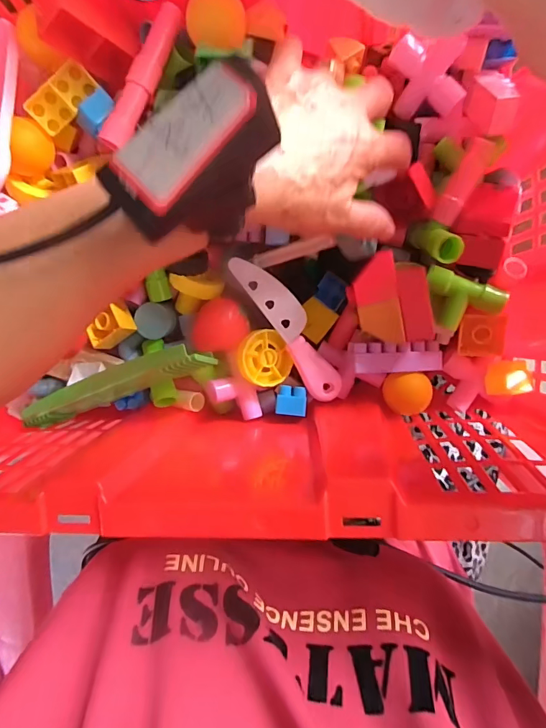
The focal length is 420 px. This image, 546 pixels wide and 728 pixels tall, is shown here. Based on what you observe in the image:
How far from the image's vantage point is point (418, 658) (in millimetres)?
215

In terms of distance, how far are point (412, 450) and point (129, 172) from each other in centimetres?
22.1

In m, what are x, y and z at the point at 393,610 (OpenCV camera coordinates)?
(0.068, 0.139, 0.240)

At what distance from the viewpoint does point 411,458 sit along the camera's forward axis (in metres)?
0.257

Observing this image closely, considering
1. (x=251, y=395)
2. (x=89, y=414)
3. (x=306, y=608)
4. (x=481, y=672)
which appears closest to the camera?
(x=481, y=672)

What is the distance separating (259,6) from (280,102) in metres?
0.120

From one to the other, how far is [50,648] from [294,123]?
0.280 meters

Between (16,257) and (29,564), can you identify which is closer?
(16,257)

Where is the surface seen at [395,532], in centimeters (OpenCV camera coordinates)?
(6.0, 8.2, 20.7)

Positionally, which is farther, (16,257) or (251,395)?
(251,395)

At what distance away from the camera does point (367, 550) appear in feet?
0.852

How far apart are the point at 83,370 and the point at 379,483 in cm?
25.2

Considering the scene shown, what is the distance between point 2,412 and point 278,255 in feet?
0.870

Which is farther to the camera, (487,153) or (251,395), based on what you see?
(251,395)

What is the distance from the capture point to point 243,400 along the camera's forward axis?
13.42 inches

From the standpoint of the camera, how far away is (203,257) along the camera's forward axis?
322mm

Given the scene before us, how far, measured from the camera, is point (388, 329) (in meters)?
0.294

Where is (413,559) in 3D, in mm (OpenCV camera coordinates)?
(93, 130, 281)

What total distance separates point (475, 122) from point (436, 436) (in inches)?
8.94

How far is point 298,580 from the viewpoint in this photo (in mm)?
268

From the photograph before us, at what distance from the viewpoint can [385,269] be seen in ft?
0.929

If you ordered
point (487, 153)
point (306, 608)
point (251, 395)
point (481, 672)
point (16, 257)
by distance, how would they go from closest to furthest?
point (16, 257) < point (481, 672) < point (306, 608) < point (487, 153) < point (251, 395)

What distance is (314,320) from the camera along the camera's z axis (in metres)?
0.349
